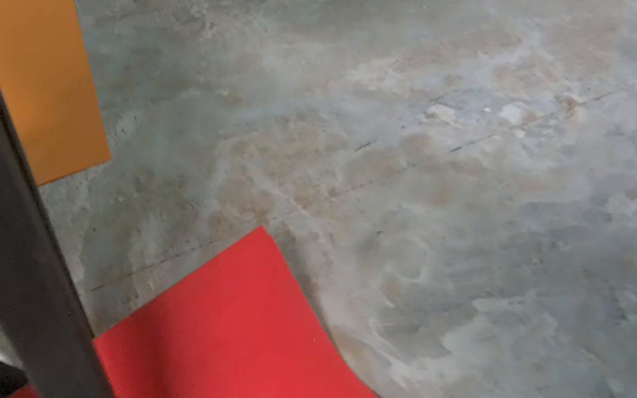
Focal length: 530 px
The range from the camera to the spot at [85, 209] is 13.4 centimetres.
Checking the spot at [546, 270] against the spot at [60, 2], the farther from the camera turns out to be the spot at [60, 2].
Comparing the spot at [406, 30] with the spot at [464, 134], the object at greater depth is the spot at [406, 30].
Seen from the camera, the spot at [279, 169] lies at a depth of 14.3 centimetres.
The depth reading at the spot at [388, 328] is 11.8 centimetres.
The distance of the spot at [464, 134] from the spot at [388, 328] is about 5.4 centimetres.
